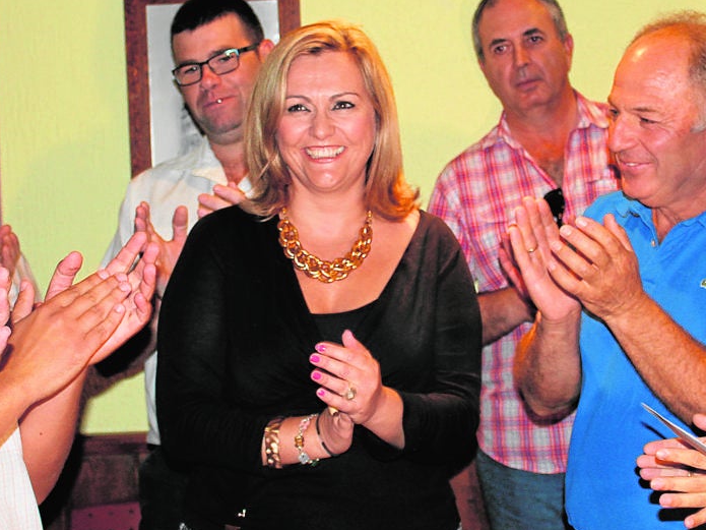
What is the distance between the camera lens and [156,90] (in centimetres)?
356

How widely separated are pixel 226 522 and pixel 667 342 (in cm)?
103

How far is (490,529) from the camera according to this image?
3.43 metres

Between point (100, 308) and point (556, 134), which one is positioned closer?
point (100, 308)

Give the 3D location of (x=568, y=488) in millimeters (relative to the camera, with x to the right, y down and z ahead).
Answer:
(504, 523, 2338)

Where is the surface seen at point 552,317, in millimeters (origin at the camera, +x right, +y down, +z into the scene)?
(463, 123, 2320)

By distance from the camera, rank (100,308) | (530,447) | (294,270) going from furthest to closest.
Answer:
(530,447)
(294,270)
(100,308)

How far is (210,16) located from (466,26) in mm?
936

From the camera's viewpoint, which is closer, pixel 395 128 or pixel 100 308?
pixel 100 308

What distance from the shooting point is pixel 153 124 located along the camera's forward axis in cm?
357

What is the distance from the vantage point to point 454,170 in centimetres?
334

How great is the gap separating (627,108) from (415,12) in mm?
1376

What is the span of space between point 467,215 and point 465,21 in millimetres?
758

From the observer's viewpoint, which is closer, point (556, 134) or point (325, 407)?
point (325, 407)

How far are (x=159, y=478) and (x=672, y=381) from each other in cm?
176

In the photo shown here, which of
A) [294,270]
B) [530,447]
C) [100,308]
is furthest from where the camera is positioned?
[530,447]

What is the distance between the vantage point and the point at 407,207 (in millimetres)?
2501

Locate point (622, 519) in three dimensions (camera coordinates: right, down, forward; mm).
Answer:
(584, 551, 2170)

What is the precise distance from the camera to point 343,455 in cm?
223

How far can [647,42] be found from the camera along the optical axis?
7.81 feet

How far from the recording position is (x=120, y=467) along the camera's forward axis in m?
3.59

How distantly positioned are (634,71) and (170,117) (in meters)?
1.79

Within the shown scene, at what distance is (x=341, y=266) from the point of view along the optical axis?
2373 millimetres
